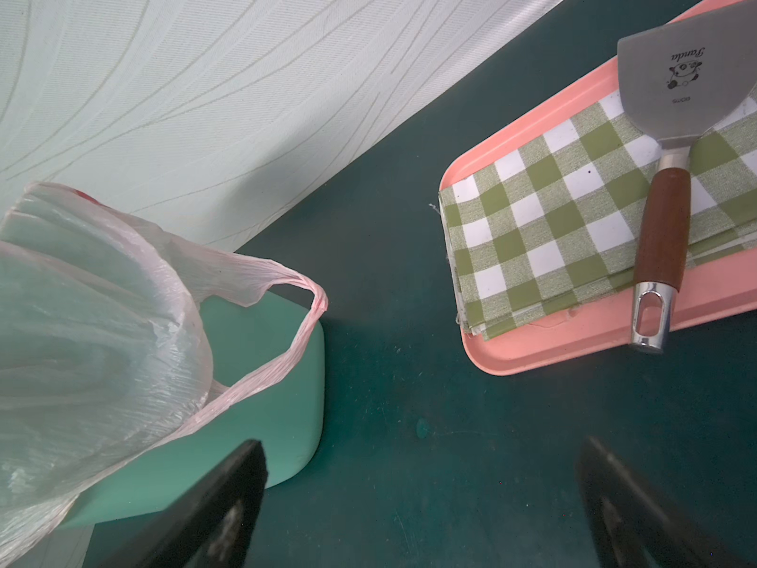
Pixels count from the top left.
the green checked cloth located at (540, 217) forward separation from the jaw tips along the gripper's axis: 20.1 centimetres
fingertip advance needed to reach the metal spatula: 20.4 centimetres
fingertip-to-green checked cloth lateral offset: Right: 10.2 centimetres
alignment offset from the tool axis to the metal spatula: Right: 19.2 centimetres, up: 11.2 centimetres
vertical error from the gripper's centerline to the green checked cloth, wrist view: Up: 0.8 centimetres
